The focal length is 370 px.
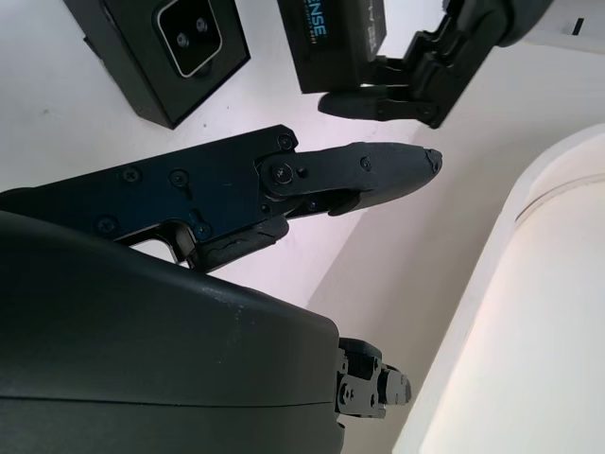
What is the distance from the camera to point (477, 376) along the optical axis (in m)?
0.750

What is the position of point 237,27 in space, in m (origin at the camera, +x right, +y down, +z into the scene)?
(-0.049, -0.136, 0.251)

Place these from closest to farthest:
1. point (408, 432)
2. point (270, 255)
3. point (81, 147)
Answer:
point (81, 147), point (270, 255), point (408, 432)

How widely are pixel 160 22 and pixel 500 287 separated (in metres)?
0.866

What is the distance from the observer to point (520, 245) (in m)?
0.905

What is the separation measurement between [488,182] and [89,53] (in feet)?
3.319

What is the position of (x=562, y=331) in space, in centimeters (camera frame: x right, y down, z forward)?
(53.4, 21.8, 77.8)

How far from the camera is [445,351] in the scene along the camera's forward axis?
2.095ft

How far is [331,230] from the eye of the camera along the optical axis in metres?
0.648

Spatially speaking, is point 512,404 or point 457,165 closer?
point 512,404

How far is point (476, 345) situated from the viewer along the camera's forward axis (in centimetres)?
78.3

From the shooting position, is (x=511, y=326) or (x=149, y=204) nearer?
(x=149, y=204)

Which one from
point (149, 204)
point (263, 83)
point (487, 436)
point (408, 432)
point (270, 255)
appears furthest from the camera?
point (487, 436)

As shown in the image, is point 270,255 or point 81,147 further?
point 270,255

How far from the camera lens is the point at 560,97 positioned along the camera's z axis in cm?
108.4

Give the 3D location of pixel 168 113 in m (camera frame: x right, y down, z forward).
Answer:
(-0.088, -0.072, 0.230)

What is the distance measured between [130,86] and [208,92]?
4.9 centimetres

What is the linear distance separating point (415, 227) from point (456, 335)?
38.4 cm

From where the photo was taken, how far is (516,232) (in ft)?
3.041

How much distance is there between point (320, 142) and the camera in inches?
19.48

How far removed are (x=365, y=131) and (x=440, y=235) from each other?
0.476 metres

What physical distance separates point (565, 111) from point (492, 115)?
0.193 meters

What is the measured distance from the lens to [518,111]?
1.090 metres
